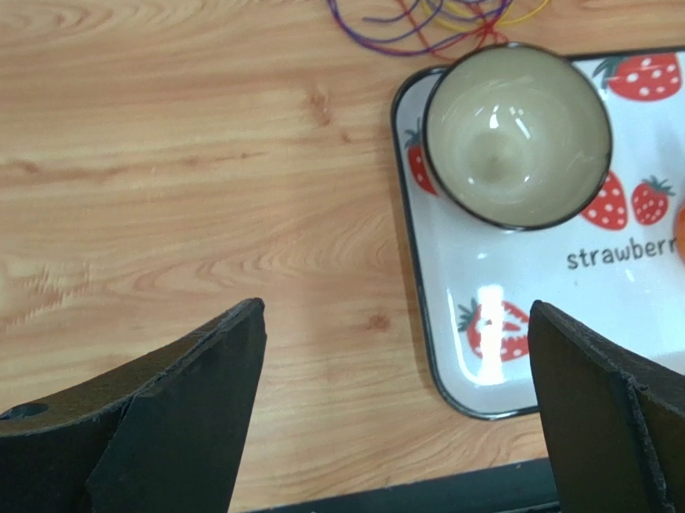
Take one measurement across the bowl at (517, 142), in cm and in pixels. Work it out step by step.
Real span ≈ 12.9 cm
Edges: (424, 147), (609, 126)
Span in pixels = √((609 − 424)² + (147 − 126)²) = 186 px
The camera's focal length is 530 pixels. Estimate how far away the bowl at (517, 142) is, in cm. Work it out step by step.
Depth = focal length × real span / span in pixels = 530 × 12.9 / 186 = 36.8 cm
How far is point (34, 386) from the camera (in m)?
0.35
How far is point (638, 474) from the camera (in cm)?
8.1
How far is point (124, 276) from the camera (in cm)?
37.1
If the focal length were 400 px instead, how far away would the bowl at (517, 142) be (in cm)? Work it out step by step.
Depth = focal length × real span / span in pixels = 400 × 12.9 / 186 = 27.7 cm
